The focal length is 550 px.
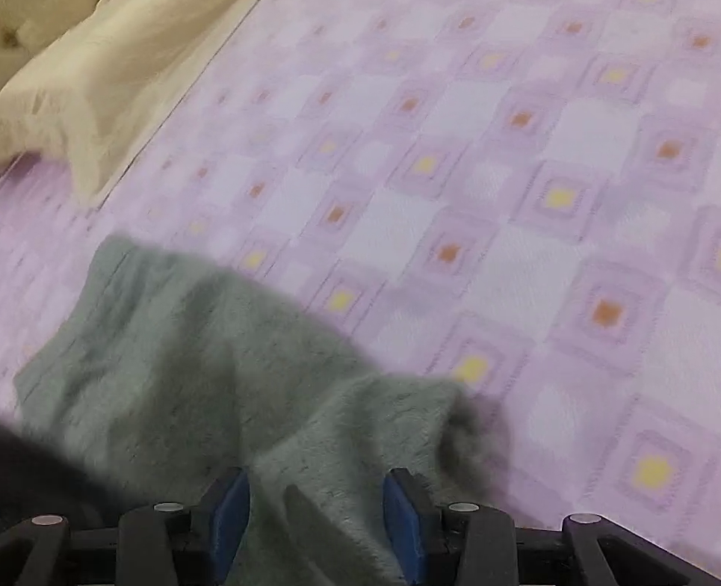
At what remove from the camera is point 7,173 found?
678 mm

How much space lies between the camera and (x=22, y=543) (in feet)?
0.229

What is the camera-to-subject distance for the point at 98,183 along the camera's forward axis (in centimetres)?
46.3

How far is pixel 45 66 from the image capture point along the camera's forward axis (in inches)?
20.92

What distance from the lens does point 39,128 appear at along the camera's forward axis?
1.775 ft

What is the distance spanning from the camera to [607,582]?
65mm

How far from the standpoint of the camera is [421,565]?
0.085 metres

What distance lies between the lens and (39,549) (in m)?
0.068

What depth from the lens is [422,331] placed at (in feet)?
0.702

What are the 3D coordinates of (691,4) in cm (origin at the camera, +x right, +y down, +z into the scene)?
(17.2, -15.4, 22.3)
